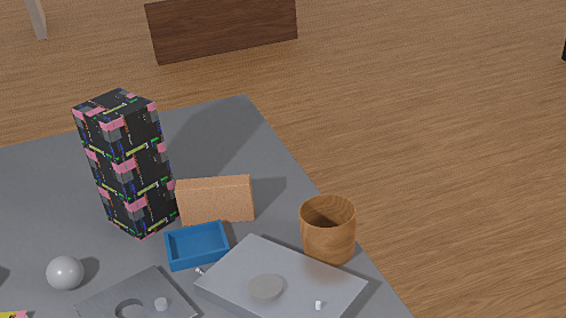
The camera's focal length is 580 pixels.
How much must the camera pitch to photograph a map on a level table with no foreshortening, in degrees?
58

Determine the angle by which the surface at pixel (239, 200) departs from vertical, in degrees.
0

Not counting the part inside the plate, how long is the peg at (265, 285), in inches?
0.3

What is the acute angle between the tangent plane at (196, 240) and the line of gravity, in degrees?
90

